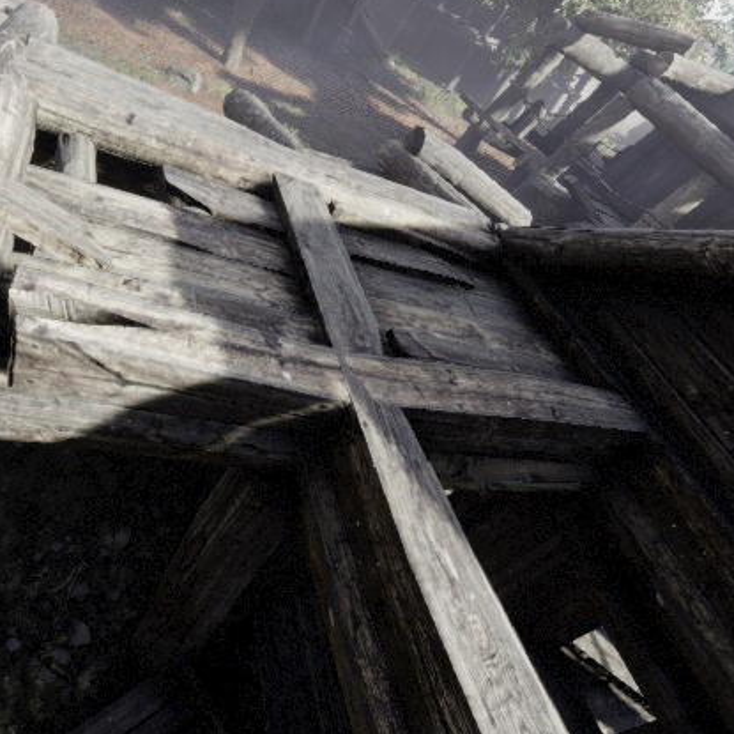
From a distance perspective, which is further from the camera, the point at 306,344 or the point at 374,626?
the point at 306,344

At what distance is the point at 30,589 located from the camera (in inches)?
207

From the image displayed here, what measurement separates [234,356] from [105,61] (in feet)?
43.0

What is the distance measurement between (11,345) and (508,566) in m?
4.62

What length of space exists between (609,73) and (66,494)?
44.7 feet

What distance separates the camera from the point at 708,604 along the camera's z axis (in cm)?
387

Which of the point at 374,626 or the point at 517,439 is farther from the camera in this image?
the point at 517,439

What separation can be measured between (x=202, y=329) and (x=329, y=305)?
3.21ft

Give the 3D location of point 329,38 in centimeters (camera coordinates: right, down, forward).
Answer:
(-167, -1440, 2375)

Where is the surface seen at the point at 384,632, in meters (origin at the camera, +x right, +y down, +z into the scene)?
(0.06, 1.09, 2.45)

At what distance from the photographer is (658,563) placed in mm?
4097

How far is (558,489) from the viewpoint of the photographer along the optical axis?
4.37 metres

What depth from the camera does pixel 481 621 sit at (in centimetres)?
231

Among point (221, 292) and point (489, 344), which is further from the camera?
point (489, 344)

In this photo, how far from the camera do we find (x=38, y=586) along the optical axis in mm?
5299

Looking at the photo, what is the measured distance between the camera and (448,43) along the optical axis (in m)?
29.6

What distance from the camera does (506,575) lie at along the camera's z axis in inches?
213

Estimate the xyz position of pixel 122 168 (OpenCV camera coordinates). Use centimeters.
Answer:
(-189, -153, 411)

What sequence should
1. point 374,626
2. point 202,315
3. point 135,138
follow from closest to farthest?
point 374,626 → point 202,315 → point 135,138

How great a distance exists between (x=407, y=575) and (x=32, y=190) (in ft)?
8.61

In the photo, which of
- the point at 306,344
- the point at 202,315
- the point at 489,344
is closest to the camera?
the point at 202,315

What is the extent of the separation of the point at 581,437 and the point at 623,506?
75cm

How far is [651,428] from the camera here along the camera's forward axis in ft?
14.0
